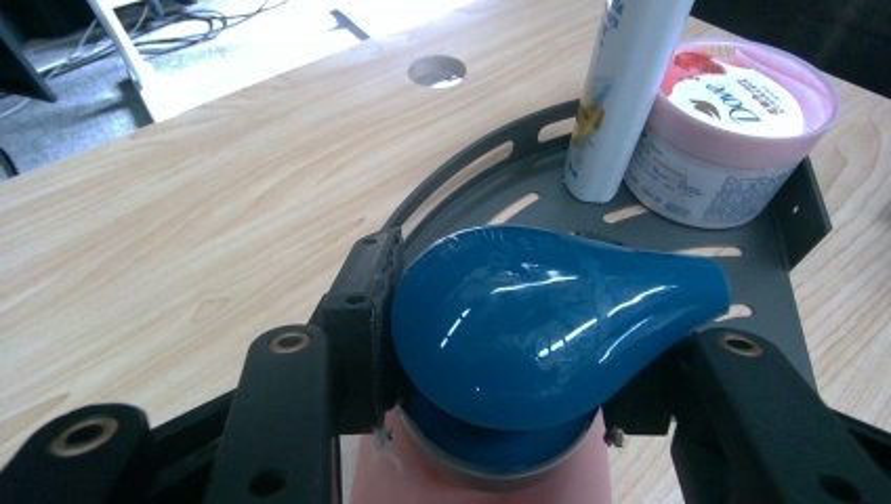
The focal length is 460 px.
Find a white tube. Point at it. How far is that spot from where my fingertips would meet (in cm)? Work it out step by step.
Where the fingertips would meet: pixel (484, 282), depth ~ 11.4 cm
White tube: pixel (618, 95), depth ~ 23.2 cm
Ahead = object depth - fingertip depth = 23.2 - 11.4 = 11.8 cm
Right of the fingertips ~ 7.9 cm
Down from the fingertips ~ -8.8 cm
Total distance = sqrt(ahead**2 + right**2 + down**2) = sqrt(11.8**2 + 7.9**2 + (-8.8)**2) = 16.7 cm
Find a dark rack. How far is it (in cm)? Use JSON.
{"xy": [784, 211], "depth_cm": 27.1}
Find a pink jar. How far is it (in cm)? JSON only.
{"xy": [736, 127], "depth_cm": 22.9}
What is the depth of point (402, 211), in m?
0.24
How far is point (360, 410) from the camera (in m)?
0.08
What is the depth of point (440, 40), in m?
0.42
